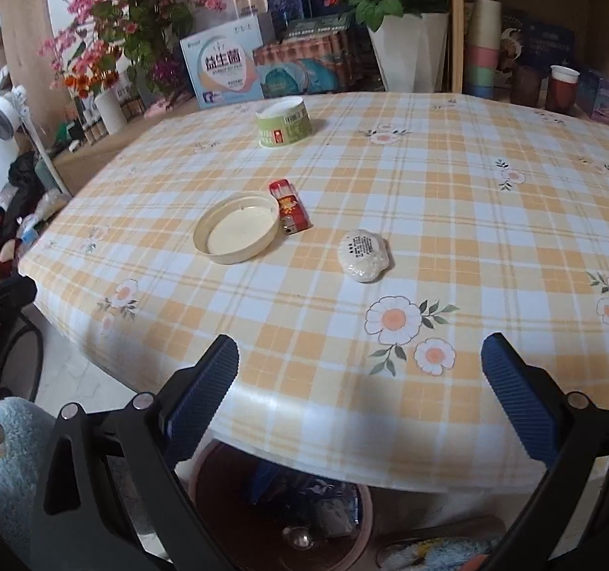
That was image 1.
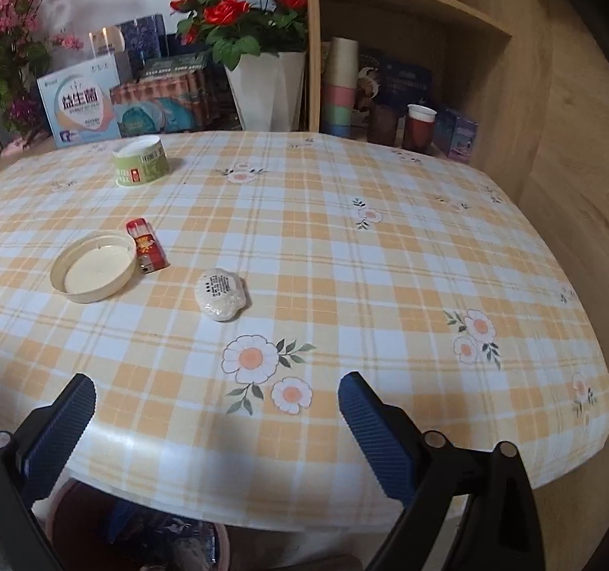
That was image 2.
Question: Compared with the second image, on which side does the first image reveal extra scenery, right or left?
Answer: left

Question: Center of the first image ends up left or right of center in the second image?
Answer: left

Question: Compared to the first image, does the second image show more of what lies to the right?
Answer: yes

